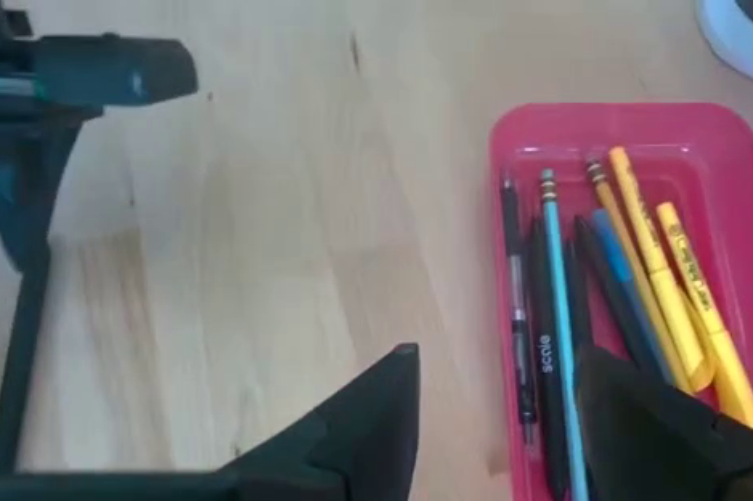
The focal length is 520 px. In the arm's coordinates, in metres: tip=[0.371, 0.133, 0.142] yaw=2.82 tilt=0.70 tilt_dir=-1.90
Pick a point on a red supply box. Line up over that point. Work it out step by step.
Red supply box: pixel (665, 305)
Spot straight below the gripper: (469, 434)
Error right in the image ≈ 0.103 m
Error up in the image ≈ 0.064 m
Image right, in the arm's axes = (cos(yaw), sin(yaw)) = (cos(2.82), sin(2.82)) = (-0.949, 0.316)
Image up, in the arm's axes = (-sin(yaw), cos(yaw)) = (-0.316, -0.949)
Move = error right * image right + error up * image up = 0.103 * (-0.949, 0.316) + 0.064 * (-0.316, -0.949) = (-0.118, -0.028) m
Goal = tip + move = (0.371, 0.133) + (-0.118, -0.028) = (0.253, 0.105) m
Distance to move = sqrt((-0.118)^2 + (-0.028)^2) = 0.121 m
Already lined up (within 0.02 m)? 0.121 >= 0.02, so no
